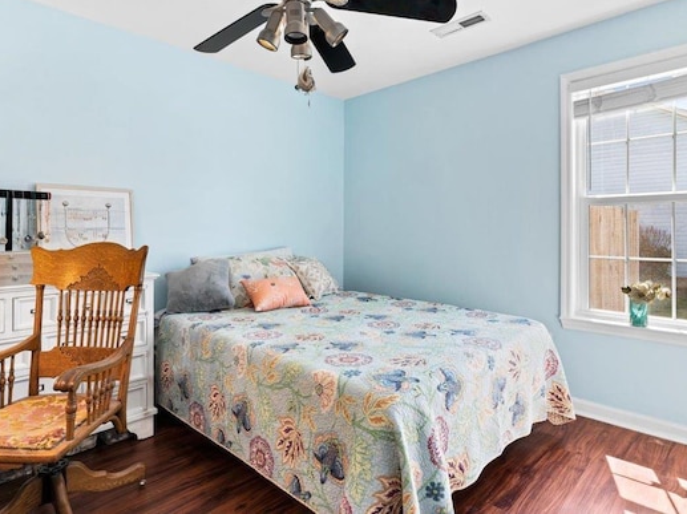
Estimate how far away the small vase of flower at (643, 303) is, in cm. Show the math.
Edges: (621, 291), (671, 291)
Actual span ≈ 30.6 cm
Apparent span = 671 - 621 = 50 px
Focal length ≈ 430 px
Depth = focal length * actual span / apparent span = 430 * 30.6 / 50 = 263.2 cm
